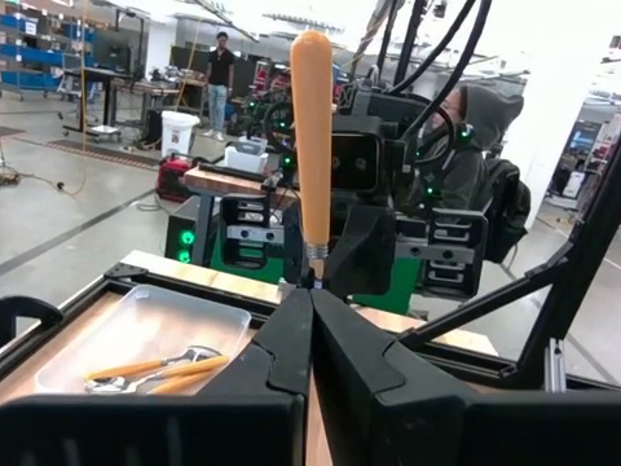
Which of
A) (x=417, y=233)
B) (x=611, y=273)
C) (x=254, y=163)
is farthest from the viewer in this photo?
(x=611, y=273)

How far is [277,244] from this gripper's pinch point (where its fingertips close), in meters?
0.208

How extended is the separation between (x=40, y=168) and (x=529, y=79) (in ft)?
17.136

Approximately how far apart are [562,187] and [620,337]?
268.8 centimetres

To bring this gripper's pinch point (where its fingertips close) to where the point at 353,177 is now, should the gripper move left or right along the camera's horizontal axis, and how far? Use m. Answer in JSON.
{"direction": "right", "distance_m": 0.030}

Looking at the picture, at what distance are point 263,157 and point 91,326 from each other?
4.802 ft

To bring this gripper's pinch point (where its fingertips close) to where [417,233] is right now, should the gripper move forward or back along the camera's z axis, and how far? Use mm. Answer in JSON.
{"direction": "forward", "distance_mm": 187}

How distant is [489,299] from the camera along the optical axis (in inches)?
26.40

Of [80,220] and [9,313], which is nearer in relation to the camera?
[9,313]

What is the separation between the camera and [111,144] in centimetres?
521.0

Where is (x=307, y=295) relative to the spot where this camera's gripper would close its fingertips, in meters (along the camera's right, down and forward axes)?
(-0.001, -0.005, -0.009)

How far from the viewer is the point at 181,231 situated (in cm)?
225.5

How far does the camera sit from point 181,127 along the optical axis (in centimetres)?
467.3

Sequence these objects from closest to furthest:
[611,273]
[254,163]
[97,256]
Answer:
[254,163] < [97,256] < [611,273]

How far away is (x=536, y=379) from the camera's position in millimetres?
698

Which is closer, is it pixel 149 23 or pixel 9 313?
pixel 9 313

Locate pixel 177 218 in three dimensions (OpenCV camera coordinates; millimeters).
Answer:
(-731, -82, 2244)

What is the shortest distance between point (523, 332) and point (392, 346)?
3.123 metres

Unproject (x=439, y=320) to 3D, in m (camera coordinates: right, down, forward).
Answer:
(0.206, 0.141, 0.696)

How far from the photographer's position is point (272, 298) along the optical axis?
800 millimetres

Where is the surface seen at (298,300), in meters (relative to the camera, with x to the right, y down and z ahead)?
(-0.003, 0.016, 0.097)

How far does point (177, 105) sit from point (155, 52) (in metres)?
0.684

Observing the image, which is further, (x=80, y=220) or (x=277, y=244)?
(x=80, y=220)

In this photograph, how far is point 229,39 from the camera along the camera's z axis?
4.885 metres

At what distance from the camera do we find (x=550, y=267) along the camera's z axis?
653 millimetres

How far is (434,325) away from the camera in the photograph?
69.5 centimetres

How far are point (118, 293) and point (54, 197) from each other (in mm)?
3298
